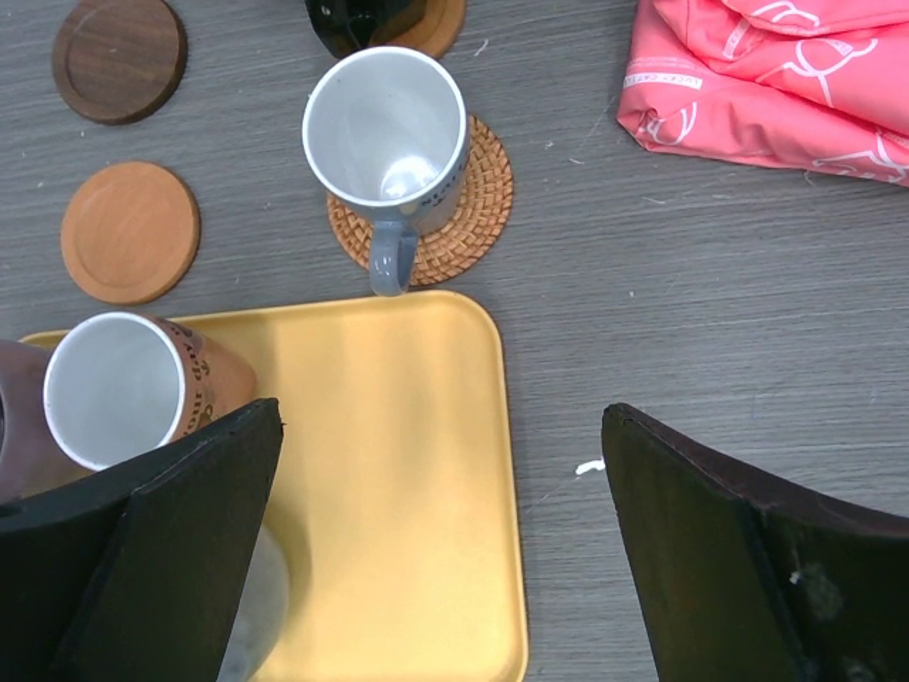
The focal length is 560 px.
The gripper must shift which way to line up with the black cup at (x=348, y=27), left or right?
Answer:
left
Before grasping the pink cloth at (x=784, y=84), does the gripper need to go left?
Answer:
no
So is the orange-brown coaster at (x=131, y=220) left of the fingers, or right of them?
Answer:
left
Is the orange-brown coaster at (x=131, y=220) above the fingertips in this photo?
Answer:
yes
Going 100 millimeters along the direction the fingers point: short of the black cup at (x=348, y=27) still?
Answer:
yes
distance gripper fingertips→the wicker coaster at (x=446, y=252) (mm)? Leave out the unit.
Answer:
177
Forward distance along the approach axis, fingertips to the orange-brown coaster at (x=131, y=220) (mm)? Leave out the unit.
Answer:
193
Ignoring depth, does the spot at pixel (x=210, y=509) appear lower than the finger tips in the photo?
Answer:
yes
